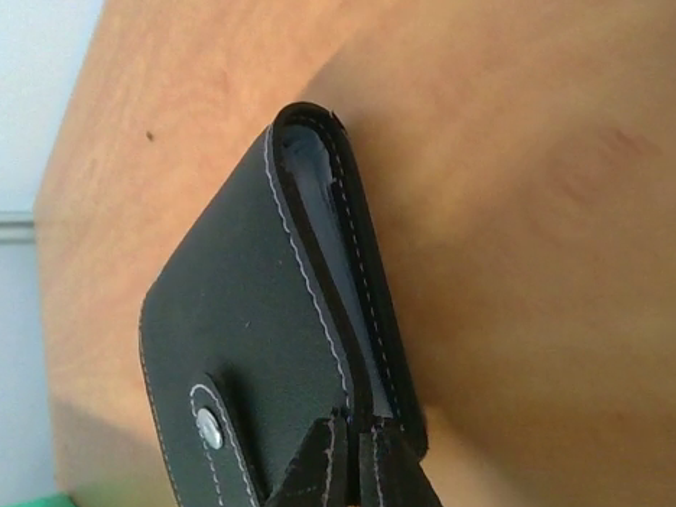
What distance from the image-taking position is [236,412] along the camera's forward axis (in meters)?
0.13

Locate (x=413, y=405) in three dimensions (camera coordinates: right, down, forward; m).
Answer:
(0.014, 0.028, 0.105)

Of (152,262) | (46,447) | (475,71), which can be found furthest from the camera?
(46,447)

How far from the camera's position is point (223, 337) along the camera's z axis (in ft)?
0.43

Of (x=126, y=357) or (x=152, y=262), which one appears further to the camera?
(x=126, y=357)

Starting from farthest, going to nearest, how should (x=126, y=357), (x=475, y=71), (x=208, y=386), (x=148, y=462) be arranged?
(x=126, y=357) → (x=148, y=462) → (x=208, y=386) → (x=475, y=71)

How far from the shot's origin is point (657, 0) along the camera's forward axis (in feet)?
0.22

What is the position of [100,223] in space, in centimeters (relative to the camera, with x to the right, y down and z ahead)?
(-13.7, -1.7, 32.9)

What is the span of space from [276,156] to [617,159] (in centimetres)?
6.1

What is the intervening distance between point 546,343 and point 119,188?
0.26 m

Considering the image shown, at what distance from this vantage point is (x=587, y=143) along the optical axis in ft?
0.25

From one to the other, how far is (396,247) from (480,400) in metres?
0.03

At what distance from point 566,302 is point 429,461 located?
0.04m

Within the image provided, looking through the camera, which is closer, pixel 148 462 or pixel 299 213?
pixel 299 213

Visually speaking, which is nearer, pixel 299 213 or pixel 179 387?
pixel 299 213

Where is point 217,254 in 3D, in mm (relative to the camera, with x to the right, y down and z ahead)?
(-27, 0, 130)

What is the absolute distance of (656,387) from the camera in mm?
70

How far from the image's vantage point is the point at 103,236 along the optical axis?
0.33 meters

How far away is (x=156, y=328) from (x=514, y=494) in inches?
4.36

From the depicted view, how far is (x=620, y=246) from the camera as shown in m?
0.07

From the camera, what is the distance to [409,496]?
0.07 metres

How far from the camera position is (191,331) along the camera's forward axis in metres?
0.15

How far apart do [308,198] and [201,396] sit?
5.9cm
